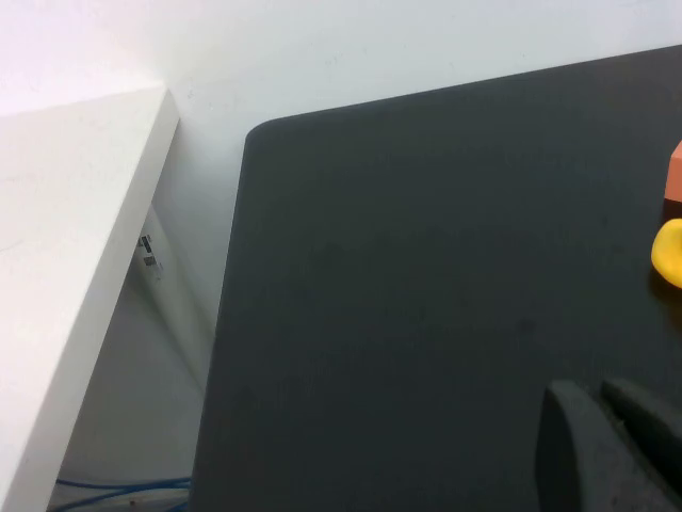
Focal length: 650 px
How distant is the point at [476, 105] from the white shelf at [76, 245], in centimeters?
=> 41.9
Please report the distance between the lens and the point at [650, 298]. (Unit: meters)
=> 0.425
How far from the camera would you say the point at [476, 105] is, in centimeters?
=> 68.3
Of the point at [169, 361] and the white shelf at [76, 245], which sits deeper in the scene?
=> point at [169, 361]
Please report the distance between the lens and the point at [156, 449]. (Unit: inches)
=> 48.3
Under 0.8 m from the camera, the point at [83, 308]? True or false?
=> True.
